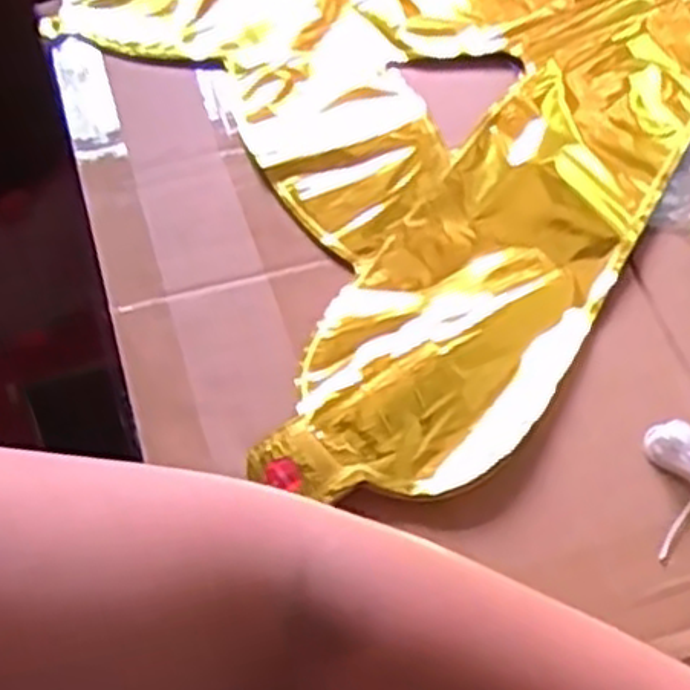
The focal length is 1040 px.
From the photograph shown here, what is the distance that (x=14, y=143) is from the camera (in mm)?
896

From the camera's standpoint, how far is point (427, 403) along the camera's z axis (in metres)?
0.47

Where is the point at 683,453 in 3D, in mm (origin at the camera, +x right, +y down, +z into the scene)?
(148, 48, 462)

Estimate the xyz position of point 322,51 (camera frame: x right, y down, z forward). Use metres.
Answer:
(-0.013, -0.164, 0.584)

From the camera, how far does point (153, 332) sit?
499mm

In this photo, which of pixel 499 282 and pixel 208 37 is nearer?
pixel 499 282

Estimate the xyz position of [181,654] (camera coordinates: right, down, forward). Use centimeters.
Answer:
(-4.3, 8.1, 27.3)

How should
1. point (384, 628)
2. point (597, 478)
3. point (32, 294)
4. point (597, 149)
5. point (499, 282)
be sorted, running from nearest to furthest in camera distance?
point (384, 628)
point (597, 478)
point (499, 282)
point (597, 149)
point (32, 294)

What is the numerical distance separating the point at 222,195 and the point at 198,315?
0.08 meters

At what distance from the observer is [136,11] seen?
0.64 m

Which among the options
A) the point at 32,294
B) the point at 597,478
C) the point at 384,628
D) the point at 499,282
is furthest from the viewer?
the point at 32,294

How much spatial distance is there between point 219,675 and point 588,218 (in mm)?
347

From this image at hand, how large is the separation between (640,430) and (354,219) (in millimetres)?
175

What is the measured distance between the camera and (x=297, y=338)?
0.49 meters

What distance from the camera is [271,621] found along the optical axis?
279 millimetres

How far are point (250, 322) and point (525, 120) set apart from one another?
0.20m

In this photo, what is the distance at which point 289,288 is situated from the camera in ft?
1.69

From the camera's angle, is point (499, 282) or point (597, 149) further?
point (597, 149)

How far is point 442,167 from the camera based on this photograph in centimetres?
55.3

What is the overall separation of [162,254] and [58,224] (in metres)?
0.58

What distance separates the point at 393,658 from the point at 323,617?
22 mm

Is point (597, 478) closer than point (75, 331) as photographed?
Yes

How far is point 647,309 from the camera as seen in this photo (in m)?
0.52
